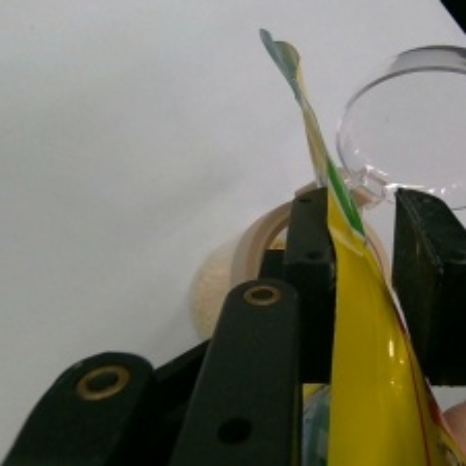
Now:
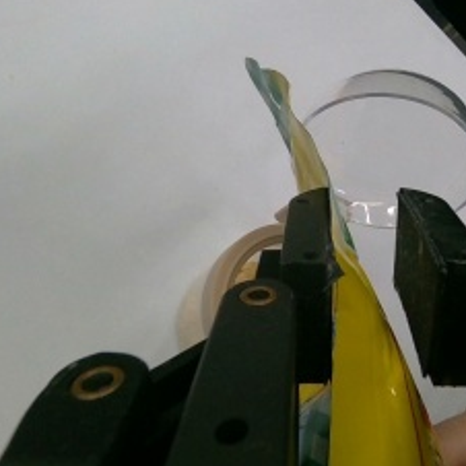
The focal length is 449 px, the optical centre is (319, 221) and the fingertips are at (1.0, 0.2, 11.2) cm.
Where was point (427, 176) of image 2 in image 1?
out of view
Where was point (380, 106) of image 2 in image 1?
[431, 82]
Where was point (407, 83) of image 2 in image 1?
out of view
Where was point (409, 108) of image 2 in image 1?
out of view
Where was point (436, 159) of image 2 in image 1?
out of view
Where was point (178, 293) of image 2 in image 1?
[193, 265]
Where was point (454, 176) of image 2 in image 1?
out of view
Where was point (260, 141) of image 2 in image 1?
[282, 115]
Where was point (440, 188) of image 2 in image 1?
out of view
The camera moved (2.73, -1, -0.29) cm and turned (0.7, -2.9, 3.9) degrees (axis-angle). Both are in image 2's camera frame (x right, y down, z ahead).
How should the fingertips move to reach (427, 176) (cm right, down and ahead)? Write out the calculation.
In image 1: out of view, so can't triangulate
Depth by eye ≈ 19.7 cm
Right of the camera = (x - centre x) × depth / focal length = (427 - 319) × 19.7 / 449 = 4.7 cm
Down from the camera = (y - centre y) × depth / focal length = (176 - 221) × 19.7 / 449 = -2.0 cm
Offset = (right, down, depth) - fingertips = (4.7, -2.0, 19.7) - (1.0, 0.2, 11.2) = (3.7, -2.2, 8.5) cm
Would the fingertips close on that exact spot? no
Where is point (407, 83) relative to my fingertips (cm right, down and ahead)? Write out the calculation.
In image 1: out of view, so can't triangulate
Depth by eye ≈ 16.3 cm
Right of the camera = (x - centre x) × depth / focal length = (407 - 319) × 16.3 / 449 = 3.2 cm
Down from the camera = (y - centre y) × depth / focal length = (83 - 221) × 16.3 / 449 = -5.0 cm
Offset = (right, down, depth) - fingertips = (3.2, -5.0, 16.3) - (1.0, 0.2, 11.2) = (2.2, -5.2, 5.1) cm
Would the fingertips close on that exact spot? no
